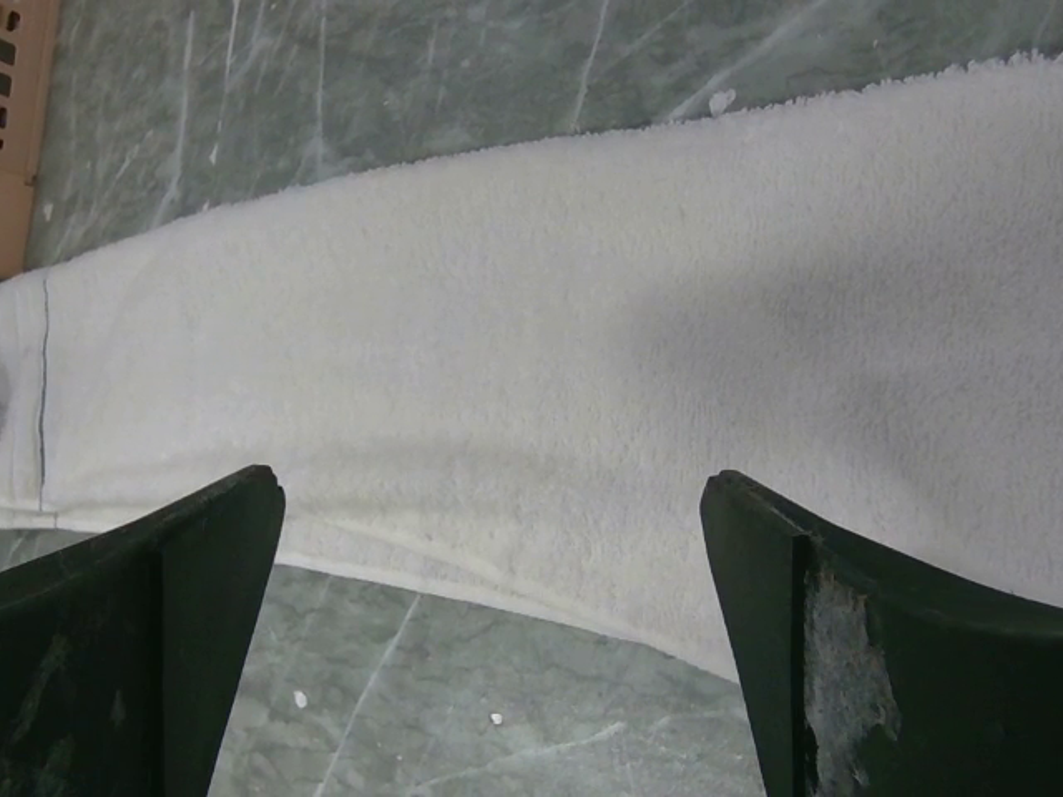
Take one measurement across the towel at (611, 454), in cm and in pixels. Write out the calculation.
True size ≈ 16.0 cm
Edges: (572, 138), (634, 639)
Size in the image = √((634 − 572)² + (639 − 138)²) = 505 px
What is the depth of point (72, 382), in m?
0.397
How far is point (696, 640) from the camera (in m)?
0.202
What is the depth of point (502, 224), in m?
0.252
